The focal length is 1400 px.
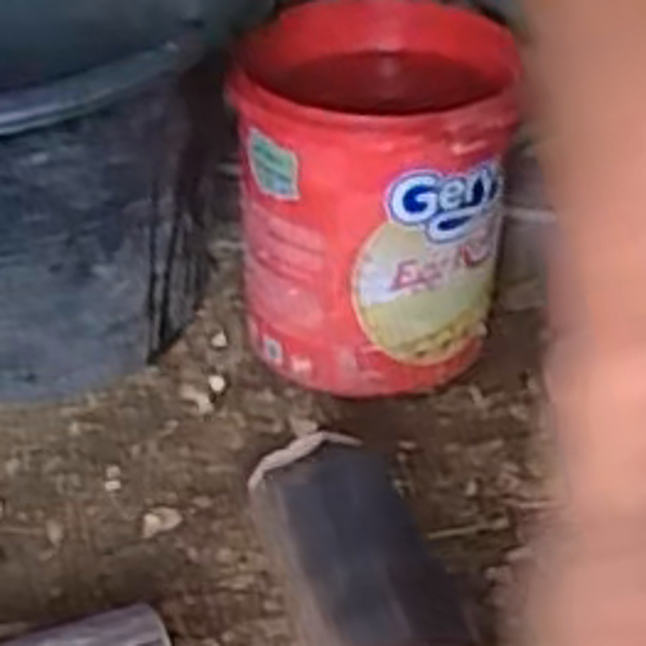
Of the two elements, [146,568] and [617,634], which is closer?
[617,634]

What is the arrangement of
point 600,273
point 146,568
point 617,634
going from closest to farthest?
point 617,634, point 600,273, point 146,568

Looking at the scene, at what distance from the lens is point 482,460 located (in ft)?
2.25

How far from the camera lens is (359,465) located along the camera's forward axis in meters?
0.56

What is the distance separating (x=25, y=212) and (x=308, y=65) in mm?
199

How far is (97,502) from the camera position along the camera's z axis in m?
0.67

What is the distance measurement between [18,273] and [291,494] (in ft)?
0.61

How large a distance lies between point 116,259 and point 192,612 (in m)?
0.17

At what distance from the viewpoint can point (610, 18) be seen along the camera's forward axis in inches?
10.90

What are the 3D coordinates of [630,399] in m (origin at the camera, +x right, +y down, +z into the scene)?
(0.058, 0.014, 0.266)

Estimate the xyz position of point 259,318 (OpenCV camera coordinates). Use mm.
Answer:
(-33, -2, 730)

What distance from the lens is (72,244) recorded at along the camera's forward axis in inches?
25.43

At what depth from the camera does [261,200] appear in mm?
684

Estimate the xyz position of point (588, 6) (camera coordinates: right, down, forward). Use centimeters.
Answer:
(5.1, -6.1, 27.8)

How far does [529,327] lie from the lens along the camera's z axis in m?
0.75

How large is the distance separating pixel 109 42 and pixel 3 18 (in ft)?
0.19

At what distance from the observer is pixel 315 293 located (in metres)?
0.69

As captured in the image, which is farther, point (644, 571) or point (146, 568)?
point (146, 568)

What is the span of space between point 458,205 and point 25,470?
247 mm

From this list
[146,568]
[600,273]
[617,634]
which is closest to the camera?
[617,634]

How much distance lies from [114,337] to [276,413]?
3.56 inches

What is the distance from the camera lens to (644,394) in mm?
265
